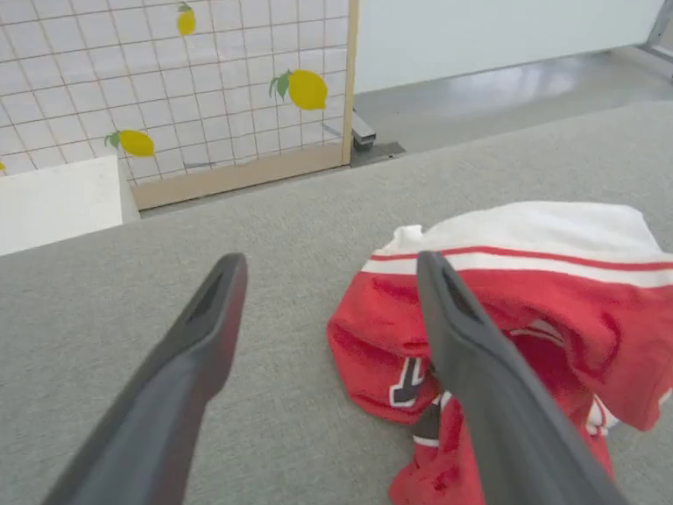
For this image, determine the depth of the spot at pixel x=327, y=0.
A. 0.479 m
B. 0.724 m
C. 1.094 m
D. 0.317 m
B.
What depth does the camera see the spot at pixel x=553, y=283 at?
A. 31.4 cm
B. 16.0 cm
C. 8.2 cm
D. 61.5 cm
B.
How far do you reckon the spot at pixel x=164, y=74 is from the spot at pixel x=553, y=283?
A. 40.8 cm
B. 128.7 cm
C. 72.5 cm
C.
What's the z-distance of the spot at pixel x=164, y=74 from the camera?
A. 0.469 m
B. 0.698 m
B.
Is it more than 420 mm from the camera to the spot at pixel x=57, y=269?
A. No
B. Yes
A.
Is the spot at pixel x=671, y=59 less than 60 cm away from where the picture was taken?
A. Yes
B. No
B.
